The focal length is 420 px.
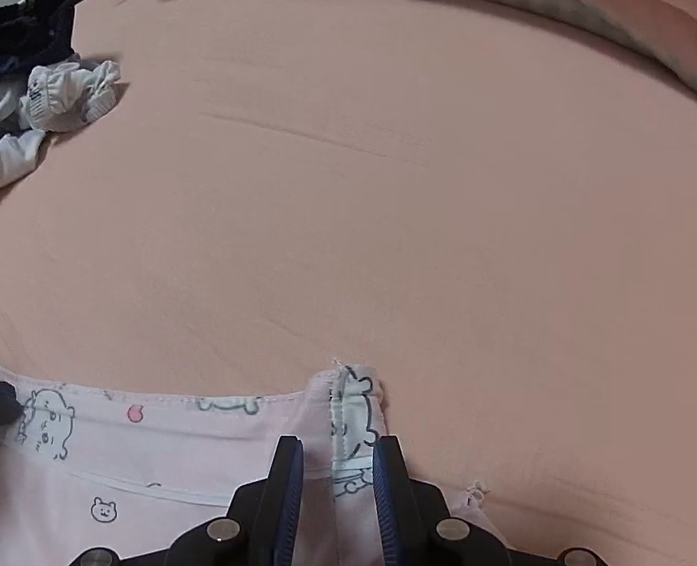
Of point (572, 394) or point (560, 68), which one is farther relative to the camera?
point (560, 68)

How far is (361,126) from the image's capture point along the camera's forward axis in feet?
0.778

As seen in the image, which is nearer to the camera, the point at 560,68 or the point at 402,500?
the point at 402,500

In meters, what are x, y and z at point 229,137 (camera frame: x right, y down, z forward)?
(-0.072, -0.092, 0.245)

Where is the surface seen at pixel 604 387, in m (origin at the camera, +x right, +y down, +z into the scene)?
(0.100, 0.037, 0.139)

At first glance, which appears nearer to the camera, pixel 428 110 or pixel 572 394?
pixel 572 394

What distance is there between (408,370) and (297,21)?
0.357m

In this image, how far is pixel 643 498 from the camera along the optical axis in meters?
0.113

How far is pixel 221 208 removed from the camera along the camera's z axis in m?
0.208

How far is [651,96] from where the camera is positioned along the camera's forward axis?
0.260 metres

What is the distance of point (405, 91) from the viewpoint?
25.7 centimetres

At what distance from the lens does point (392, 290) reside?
0.563 ft

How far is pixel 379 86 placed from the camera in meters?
0.263

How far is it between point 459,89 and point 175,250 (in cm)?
20.4

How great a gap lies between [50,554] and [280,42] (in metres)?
0.388

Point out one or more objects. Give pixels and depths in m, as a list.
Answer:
- garment (135, 479): 0.134 m

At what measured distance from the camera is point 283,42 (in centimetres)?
32.4
